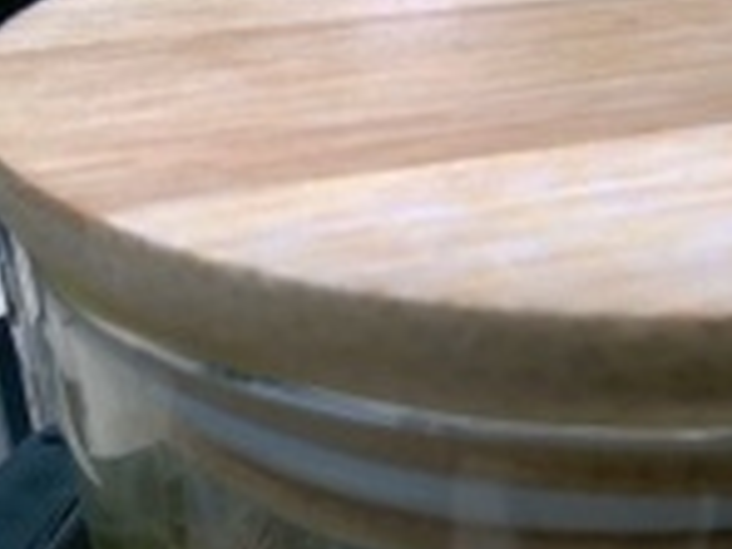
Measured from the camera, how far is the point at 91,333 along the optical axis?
2.13 inches

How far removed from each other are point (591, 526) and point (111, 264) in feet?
0.081

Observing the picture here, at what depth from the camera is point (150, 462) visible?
0.055 meters

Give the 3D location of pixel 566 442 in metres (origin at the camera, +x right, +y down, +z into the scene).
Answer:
(0.008, 0.007, 0.044)

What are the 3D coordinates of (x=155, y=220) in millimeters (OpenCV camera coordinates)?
(-9, -2, 49)

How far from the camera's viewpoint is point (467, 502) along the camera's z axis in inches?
1.83

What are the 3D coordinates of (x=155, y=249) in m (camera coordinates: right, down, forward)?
(-0.009, -0.001, 0.048)

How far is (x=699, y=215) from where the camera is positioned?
0.050 meters

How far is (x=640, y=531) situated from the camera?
0.046 meters

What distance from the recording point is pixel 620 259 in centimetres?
4.6

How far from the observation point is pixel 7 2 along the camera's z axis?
441mm

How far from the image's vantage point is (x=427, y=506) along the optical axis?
47 millimetres

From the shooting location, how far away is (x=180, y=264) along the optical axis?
0.047m
